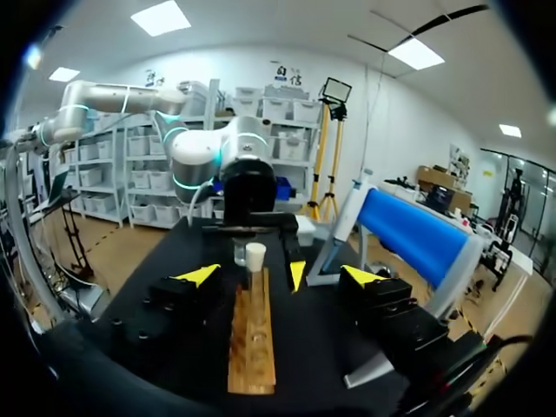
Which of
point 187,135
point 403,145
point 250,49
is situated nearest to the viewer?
point 187,135

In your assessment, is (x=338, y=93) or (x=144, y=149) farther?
(x=144, y=149)

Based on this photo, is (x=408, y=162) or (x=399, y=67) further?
(x=408, y=162)

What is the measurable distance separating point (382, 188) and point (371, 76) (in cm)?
175.9

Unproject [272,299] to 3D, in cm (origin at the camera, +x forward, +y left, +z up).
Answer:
(37.3, 2.1, -21.8)

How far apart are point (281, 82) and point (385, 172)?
2.036 metres

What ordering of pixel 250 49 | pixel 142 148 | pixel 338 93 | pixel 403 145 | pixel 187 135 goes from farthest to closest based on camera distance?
pixel 403 145 → pixel 250 49 → pixel 142 148 → pixel 338 93 → pixel 187 135

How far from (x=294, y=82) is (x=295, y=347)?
2590 millimetres

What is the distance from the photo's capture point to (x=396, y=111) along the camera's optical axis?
2.271m

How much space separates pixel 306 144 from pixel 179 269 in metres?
2.186

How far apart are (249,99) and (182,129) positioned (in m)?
1.509

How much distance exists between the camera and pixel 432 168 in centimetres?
227.9

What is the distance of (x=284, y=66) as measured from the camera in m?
1.974

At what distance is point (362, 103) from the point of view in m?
2.208

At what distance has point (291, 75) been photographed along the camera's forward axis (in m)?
2.022

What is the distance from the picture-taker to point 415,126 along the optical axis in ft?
7.741

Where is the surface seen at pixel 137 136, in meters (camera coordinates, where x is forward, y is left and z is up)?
(1.559, 1.694, 0.775)

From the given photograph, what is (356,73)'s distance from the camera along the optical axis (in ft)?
6.752

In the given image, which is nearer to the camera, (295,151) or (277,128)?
(295,151)

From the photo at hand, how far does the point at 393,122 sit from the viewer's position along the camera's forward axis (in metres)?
2.319

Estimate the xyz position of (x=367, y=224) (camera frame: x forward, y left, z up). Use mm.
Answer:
(300, -152, -39)

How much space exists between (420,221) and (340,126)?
6.488 feet

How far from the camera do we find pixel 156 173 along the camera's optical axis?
5.617 feet
